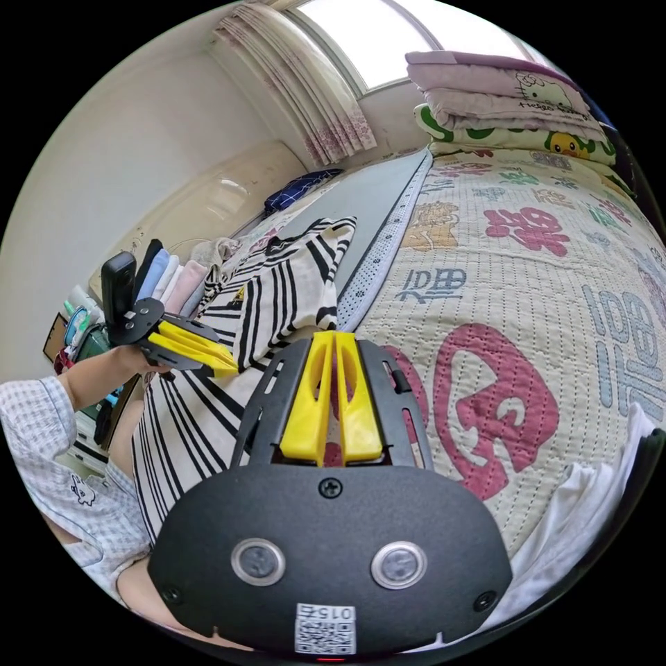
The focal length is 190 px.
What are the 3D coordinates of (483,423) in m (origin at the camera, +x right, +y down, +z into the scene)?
(0.133, 0.074, 0.132)

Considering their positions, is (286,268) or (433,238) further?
(286,268)

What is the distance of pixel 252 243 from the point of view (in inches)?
41.62

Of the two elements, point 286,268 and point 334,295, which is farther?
point 286,268

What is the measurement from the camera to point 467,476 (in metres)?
0.12

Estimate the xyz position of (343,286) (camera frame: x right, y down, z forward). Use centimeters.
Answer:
(1.6, -8.8, 31.3)

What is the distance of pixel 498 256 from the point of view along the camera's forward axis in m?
0.21

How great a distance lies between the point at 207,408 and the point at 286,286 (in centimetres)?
27.8

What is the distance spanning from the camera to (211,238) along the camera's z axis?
4.877 feet

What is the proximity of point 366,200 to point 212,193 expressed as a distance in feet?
6.01

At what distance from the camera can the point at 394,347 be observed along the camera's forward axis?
0.732 feet

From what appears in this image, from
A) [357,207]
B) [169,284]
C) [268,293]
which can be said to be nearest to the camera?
[268,293]

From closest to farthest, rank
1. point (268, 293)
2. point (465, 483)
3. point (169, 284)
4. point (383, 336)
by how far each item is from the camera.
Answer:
1. point (465, 483)
2. point (383, 336)
3. point (268, 293)
4. point (169, 284)

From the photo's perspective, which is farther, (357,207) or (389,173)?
(389,173)

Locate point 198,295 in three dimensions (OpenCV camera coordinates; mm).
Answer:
(-622, -205, 767)

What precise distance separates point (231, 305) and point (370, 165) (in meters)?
1.73

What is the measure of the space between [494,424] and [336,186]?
1388 millimetres

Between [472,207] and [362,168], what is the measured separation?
1584 mm

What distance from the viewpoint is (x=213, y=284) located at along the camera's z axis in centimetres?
77.8

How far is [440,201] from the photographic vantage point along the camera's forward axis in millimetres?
374

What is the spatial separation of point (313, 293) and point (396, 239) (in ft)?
0.64

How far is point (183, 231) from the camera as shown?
1.30m

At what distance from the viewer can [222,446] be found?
0.731ft
